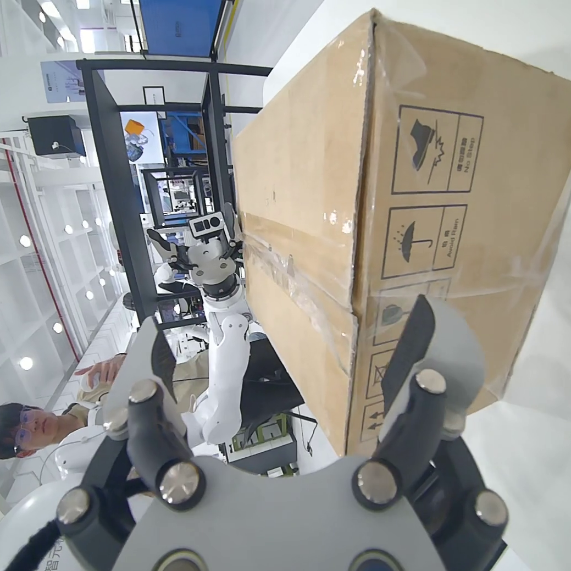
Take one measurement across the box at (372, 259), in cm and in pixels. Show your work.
Real span ≈ 24.1 cm
Endpoints: (317, 418), (450, 37)
Span in pixels = √((450 − 317)² + (418 − 37)²) = 404 px
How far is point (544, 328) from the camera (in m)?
0.191
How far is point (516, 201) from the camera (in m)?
0.143
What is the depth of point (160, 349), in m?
0.102
